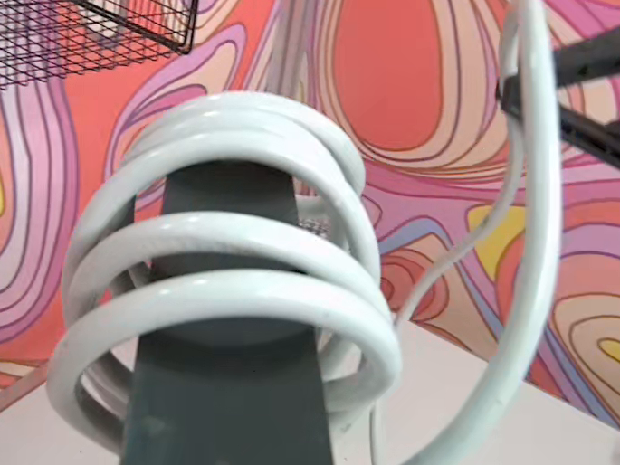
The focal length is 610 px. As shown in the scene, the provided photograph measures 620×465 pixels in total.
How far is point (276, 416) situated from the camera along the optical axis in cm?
9.2

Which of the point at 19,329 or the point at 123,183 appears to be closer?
the point at 123,183

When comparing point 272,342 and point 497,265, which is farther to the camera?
point 497,265

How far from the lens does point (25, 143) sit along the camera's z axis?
548 millimetres

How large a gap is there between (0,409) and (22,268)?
5.41 inches

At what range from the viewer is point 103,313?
3.73 inches

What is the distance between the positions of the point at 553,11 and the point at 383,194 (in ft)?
0.967

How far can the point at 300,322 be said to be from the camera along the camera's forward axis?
100 mm

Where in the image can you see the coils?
[229,264]

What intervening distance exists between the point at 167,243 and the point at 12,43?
0.471 metres

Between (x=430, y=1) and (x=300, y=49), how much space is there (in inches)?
7.44

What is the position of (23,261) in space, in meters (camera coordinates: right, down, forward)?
(-0.300, 0.029, 0.596)

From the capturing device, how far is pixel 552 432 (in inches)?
28.48

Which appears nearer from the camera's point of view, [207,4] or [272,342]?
[272,342]

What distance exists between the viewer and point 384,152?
0.844 meters

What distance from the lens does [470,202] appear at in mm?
807

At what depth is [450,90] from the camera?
2.526 ft

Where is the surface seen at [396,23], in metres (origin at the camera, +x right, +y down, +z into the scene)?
(0.102, -0.248, 0.777)
